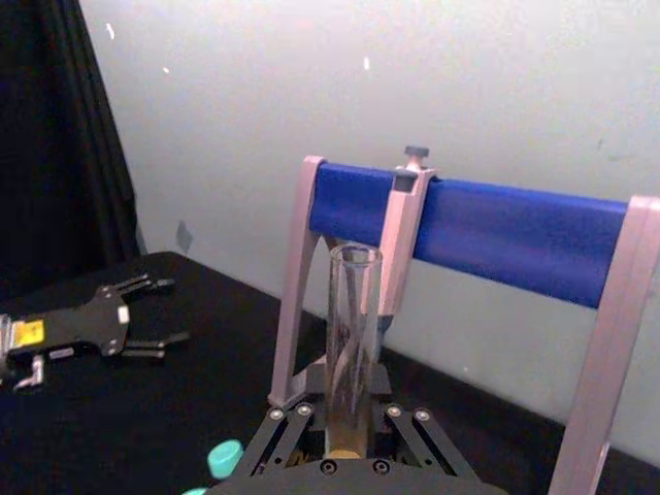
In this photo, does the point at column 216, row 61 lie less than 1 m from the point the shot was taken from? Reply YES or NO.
YES
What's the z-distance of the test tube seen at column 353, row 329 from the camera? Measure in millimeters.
Looks like 126 mm.
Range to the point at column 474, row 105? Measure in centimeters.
Somewhere near 38.8 cm.
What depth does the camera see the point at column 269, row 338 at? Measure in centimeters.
Somewhere near 59.5 cm.
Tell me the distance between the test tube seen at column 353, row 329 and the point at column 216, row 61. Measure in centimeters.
Best guess: 60.9 cm.
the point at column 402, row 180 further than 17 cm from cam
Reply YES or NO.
YES
